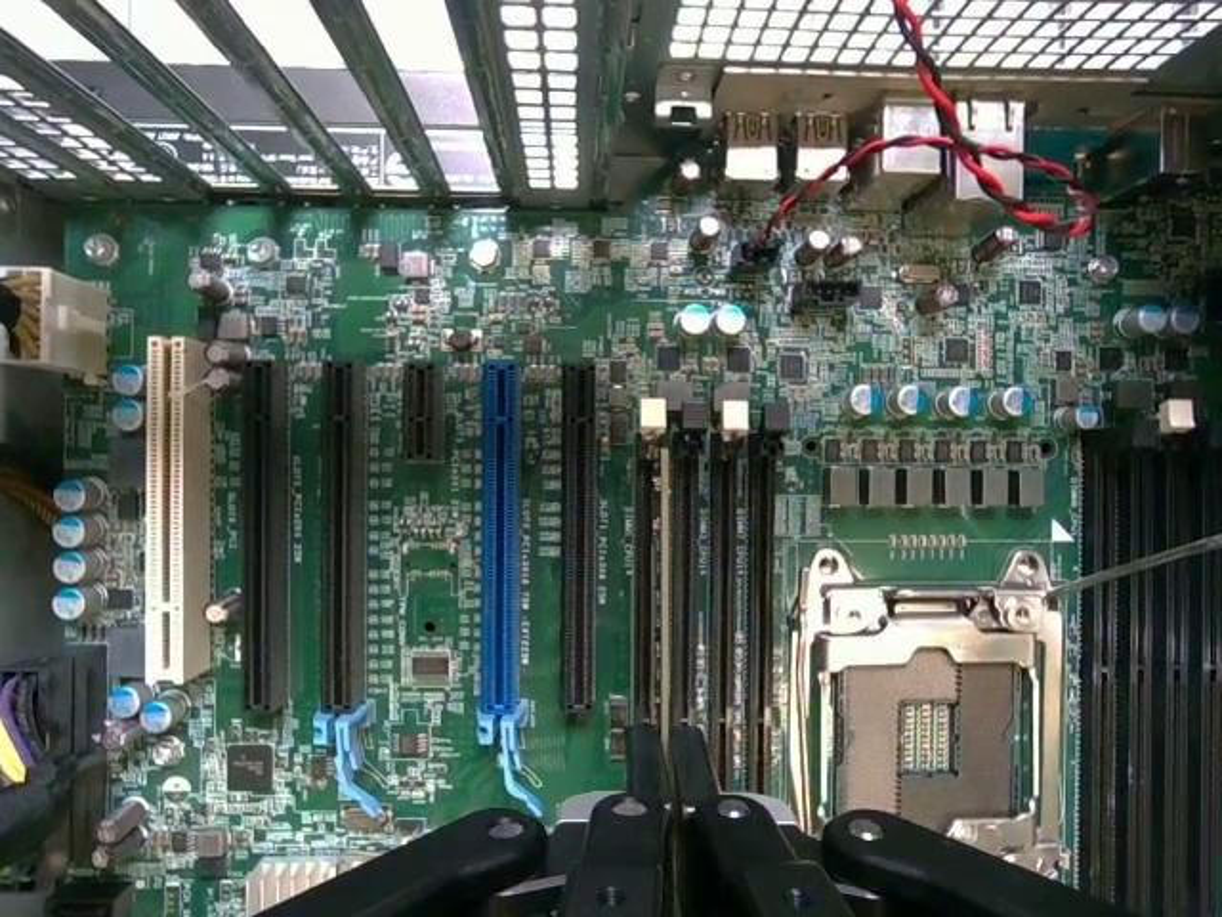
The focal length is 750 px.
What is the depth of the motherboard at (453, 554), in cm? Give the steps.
Physical span: about 27.2 cm
Endpoints: (59, 562), (1080, 542)
Apparent span = sqrt((1080 - 59)^2 + (562 - 542)^2) = 1021 px
Distance from the camera = focal length * physical span / apparent span = 750 * 27.2 / 1021 = 20.0 cm
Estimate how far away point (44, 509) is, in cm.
19.4
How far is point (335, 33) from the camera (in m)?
0.122
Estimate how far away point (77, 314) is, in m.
0.183
